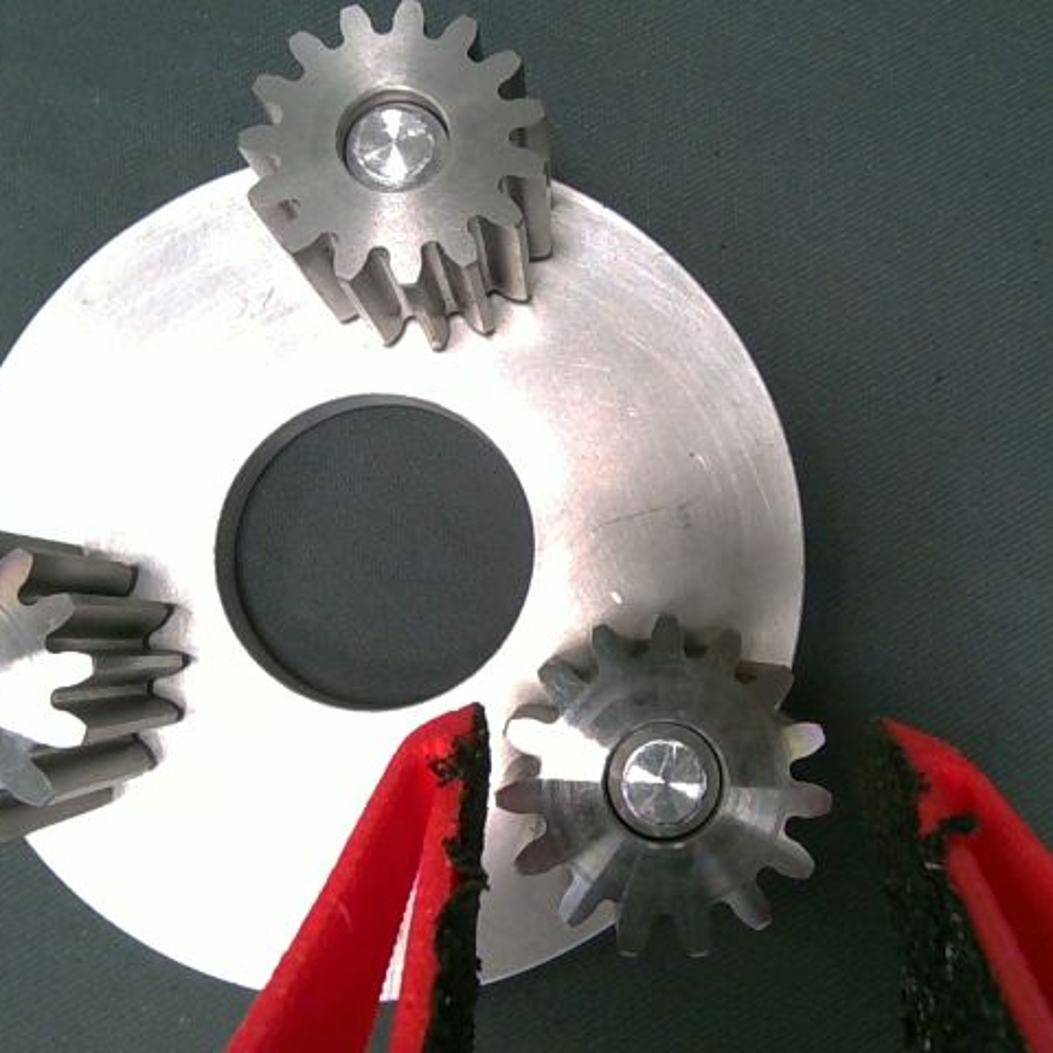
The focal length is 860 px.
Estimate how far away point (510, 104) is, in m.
0.115
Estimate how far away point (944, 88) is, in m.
0.155
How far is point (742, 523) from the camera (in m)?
0.137
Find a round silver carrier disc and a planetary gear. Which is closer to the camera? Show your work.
Round silver carrier disc: pixel (189, 352), depth ≈ 13.6 cm
Planetary gear: pixel (652, 768), depth ≈ 10.5 cm
Compare the depths: 10.5 < 13.6
Closer to the camera: planetary gear
